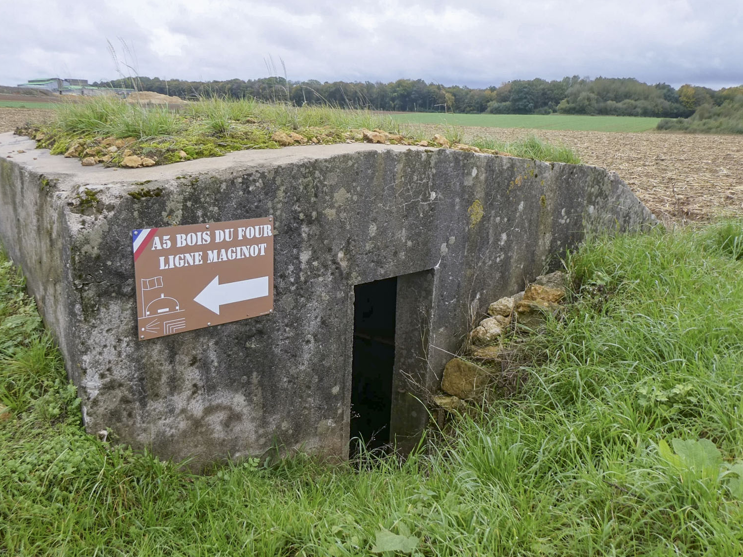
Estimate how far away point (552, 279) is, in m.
4.742
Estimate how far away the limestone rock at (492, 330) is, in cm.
431.6
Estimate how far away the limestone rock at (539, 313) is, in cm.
420.7
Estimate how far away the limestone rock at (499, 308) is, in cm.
455.9
